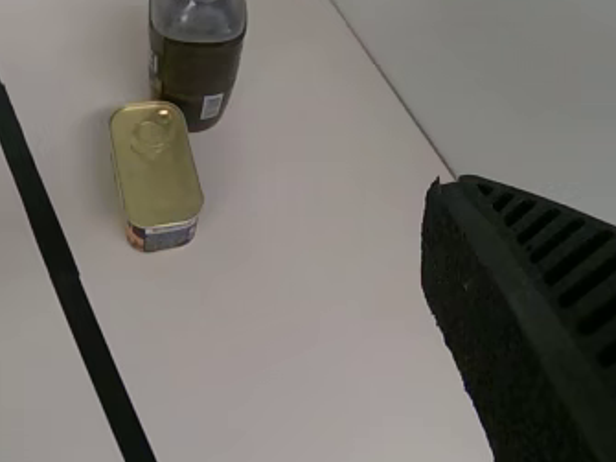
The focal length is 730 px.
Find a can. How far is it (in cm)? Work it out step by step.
Pixel: (157, 175)
Endpoints: (142, 103), (171, 248)
Apparent size = √((171 - 142)² + (248 - 103)²) = 148 px
True size ≈ 10.8 cm
Distance from the camera = focal length × true size / apparent size = 730 × 10.8 / 148 = 53.3 cm
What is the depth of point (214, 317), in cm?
50.5
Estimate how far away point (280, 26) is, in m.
0.650
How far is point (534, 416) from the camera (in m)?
0.075
